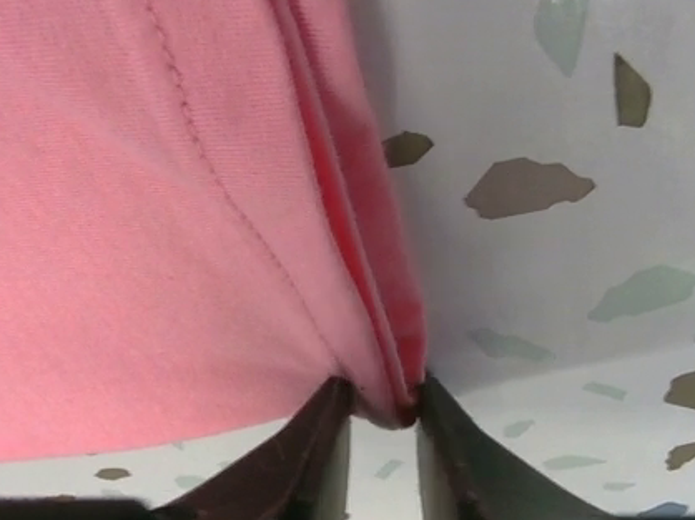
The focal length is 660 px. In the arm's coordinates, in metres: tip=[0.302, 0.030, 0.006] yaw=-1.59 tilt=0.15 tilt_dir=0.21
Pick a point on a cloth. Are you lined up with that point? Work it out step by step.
Cloth: pixel (125, 236)
Where the gripper would land: (381, 392)
Offset right in the picture ≈ -0.046 m
Offset up in the picture ≈ 0.044 m
Picture right, in the arm's axes = (cos(yaw), sin(yaw)) = (cos(-1.59), sin(-1.59)) = (-0.019, -1.000)
Picture up, in the arm's axes = (-sin(yaw), cos(yaw)) = (1.000, -0.019)
Move = offset right * picture right + offset up * picture up = -0.046 * (-0.019, -1.000) + 0.044 * (1.000, -0.019) = (0.045, 0.045) m
Goal = tip + move = (0.302, 0.030) + (0.045, 0.045) = (0.347, 0.075) m
Distance to move = sqrt(0.045^2 + 0.045^2) = 0.064 m
Lined up (within 0.02 m)? 0.064 >= 0.02, so no
